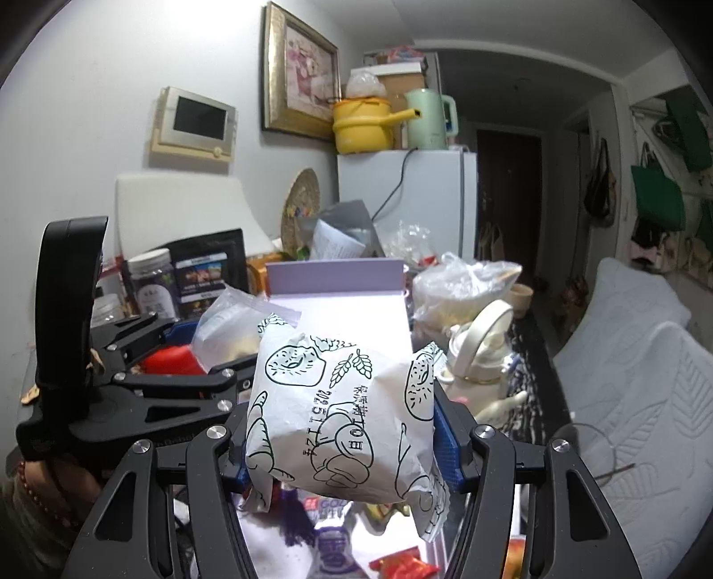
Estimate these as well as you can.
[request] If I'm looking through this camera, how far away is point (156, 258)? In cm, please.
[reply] 26.0 centimeters
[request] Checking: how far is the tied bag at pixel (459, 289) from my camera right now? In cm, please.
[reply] 38.6 centimeters
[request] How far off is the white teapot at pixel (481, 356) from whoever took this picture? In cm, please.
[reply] 26.8 centimeters
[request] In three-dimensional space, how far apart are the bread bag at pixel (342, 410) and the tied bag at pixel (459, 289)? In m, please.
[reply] 0.352 meters
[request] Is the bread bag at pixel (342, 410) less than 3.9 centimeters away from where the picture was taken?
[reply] no
